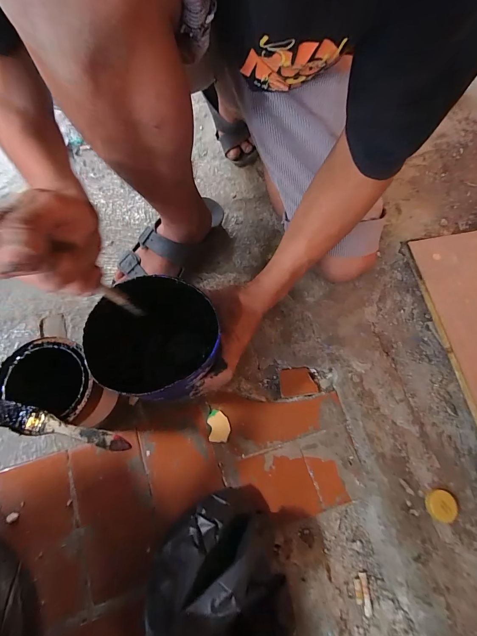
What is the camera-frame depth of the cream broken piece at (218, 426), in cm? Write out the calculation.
Opposite edges: (218, 409), (218, 443)
Real span parallel to the image plane: about 5.2 cm
Span in the image = 443 - 409 = 34 px
Focal length: about 290 px
Depth = focal length * real span / span in the image = 290 * 5.2 / 34 = 44.4 cm
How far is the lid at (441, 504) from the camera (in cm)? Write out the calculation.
Opposite edges: (442, 488), (442, 523)
Real span parallel to the image plane: about 4.9 cm
Span in the image = 523 - 488 = 35 px
Depth = focal length * real span / span in the image = 290 * 4.9 / 35 = 40.6 cm
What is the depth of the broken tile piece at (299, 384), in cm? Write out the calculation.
Opposite edges: (279, 385), (318, 385)
Real span parallel to the image plane: about 6.4 cm
Span in the image = 318 - 279 = 39 px
Depth = focal length * real span / span in the image = 290 * 6.4 / 39 = 47.6 cm
